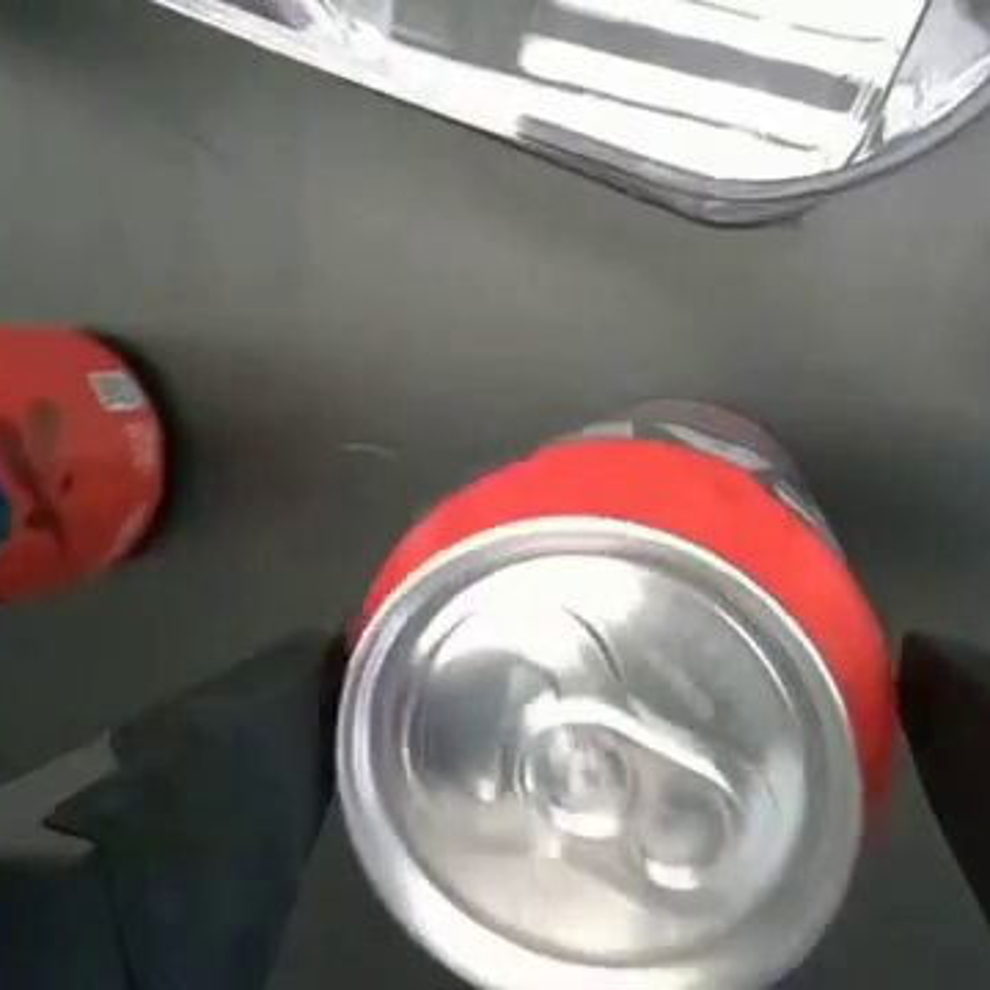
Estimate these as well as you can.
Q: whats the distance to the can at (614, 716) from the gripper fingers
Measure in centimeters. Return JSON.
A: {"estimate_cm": 2.0}
